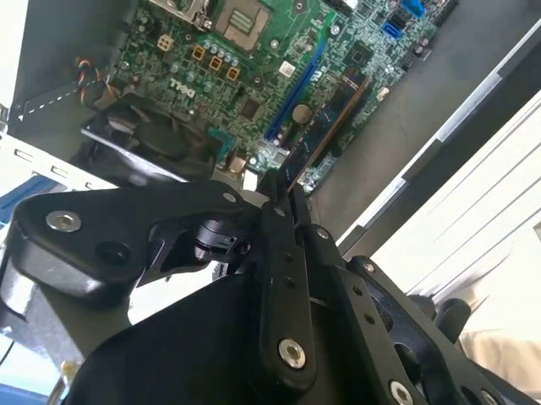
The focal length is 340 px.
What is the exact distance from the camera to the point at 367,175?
12.11 inches

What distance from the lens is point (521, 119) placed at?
1.196ft

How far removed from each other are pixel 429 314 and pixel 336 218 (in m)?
0.312

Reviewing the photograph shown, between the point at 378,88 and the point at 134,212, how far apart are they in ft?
1.017

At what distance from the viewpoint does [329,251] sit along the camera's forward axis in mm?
112

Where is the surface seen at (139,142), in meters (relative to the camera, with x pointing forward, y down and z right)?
(0.243, -0.044, -0.095)

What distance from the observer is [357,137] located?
1.182 ft

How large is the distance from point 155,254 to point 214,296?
0.022 metres

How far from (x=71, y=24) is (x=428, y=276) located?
513 mm

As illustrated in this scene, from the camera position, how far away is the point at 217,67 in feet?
1.055

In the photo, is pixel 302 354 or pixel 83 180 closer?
pixel 302 354

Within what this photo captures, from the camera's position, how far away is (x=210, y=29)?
12.17 inches

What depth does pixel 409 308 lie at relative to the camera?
0.322ft

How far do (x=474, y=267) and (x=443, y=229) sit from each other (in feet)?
0.325

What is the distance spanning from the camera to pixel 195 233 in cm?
10.4

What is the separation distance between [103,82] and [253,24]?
151 mm

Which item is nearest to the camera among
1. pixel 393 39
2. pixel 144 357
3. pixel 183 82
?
pixel 144 357

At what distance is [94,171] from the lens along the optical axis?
0.716 feet

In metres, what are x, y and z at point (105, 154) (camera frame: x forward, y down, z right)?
(0.225, -0.032, -0.112)

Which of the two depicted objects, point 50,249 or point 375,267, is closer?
point 50,249

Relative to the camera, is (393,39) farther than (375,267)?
Yes

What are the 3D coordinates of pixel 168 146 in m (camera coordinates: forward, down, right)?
(0.258, -0.043, -0.078)

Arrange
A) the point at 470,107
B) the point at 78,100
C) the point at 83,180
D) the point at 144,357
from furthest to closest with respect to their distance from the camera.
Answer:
1. the point at 78,100
2. the point at 83,180
3. the point at 470,107
4. the point at 144,357
